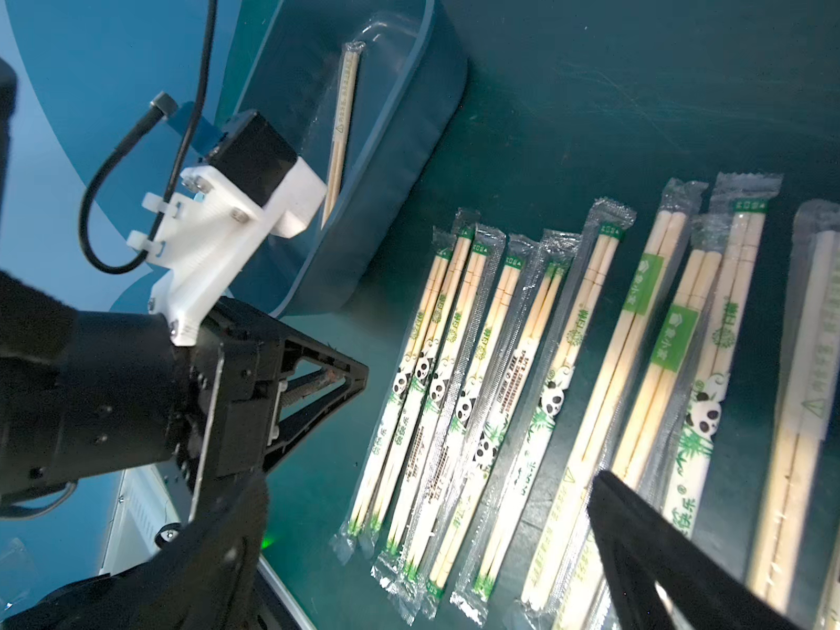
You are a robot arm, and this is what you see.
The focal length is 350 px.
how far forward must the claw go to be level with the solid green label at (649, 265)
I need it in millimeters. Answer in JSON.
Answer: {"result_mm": 100}
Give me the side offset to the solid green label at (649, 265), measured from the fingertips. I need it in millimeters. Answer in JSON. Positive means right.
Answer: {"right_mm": 111}
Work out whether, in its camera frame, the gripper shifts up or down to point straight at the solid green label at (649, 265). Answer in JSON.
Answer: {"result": "up"}
